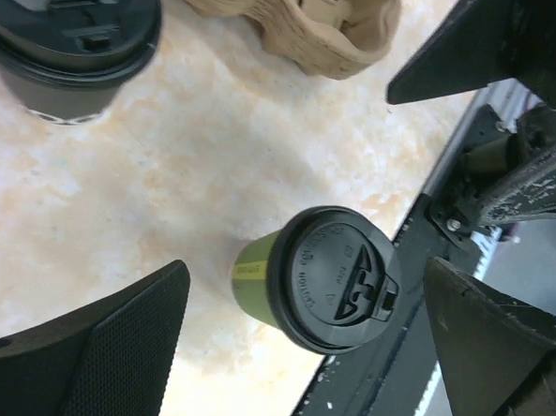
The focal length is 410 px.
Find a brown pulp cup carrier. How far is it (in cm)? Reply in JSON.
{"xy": [308, 30], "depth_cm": 30.1}
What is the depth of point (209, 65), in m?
0.34
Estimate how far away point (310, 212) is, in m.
0.25
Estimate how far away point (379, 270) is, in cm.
25.3
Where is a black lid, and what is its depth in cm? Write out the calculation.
Location: (333, 278)
Edge pixels: (333, 206), (333, 352)
Size in the image = 352 - 206 = 146 px
Physical size ~ 8.6 cm
Depth = focal length * physical size / size in the image = 410 * 8.6 / 146 = 24.2 cm
